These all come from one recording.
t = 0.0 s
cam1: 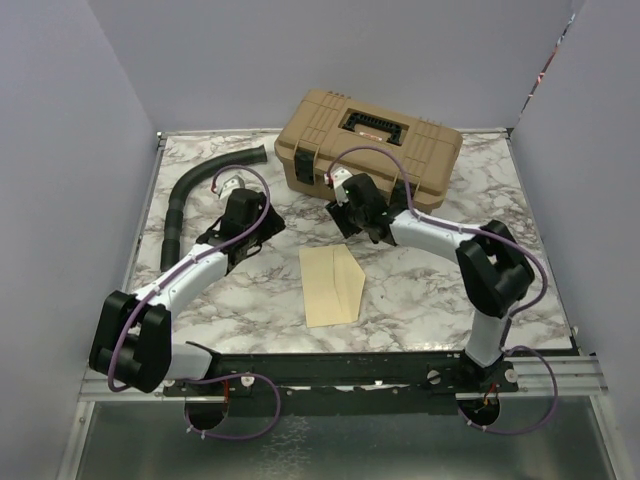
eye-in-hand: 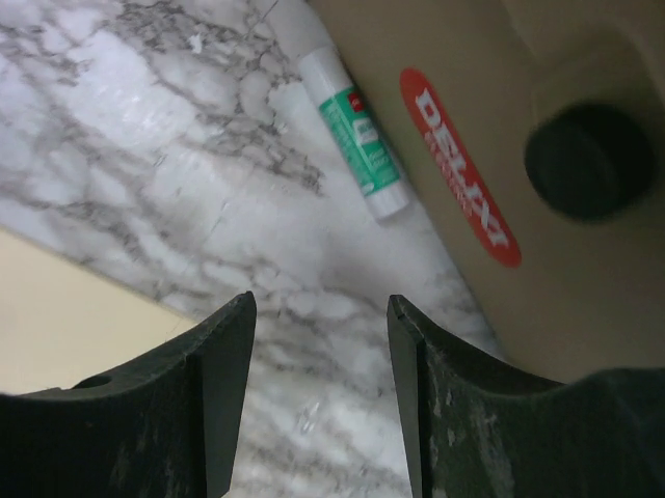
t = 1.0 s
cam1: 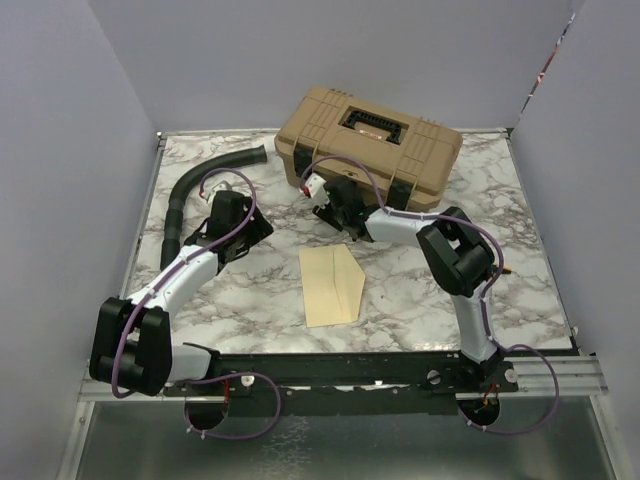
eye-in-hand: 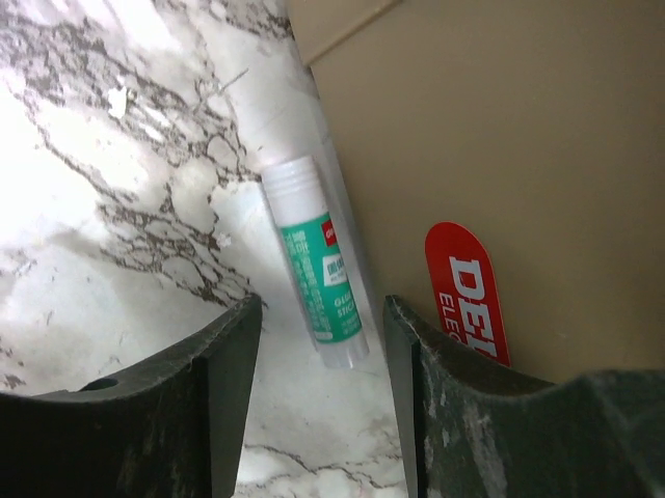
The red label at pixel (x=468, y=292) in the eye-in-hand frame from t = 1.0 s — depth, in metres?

0.112m

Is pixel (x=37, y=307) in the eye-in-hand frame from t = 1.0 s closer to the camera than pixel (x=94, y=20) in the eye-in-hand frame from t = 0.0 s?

Yep

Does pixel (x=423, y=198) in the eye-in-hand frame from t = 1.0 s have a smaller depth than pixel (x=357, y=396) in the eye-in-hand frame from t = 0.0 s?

Yep

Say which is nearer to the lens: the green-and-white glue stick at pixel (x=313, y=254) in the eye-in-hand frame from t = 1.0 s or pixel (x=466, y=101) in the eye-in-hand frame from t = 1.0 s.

Pixel (x=466, y=101) in the eye-in-hand frame from t = 1.0 s

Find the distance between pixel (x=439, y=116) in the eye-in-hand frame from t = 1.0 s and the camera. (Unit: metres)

0.102m

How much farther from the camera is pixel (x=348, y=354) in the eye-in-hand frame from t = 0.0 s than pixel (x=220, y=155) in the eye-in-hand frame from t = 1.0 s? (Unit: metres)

0.067m

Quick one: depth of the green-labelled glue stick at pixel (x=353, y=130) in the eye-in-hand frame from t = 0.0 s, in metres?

0.184m

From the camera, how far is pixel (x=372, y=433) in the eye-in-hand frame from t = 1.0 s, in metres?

0.188m

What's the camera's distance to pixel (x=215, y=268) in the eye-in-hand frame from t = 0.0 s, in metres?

0.197m

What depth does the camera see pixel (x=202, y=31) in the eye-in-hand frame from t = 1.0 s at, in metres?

0.137m

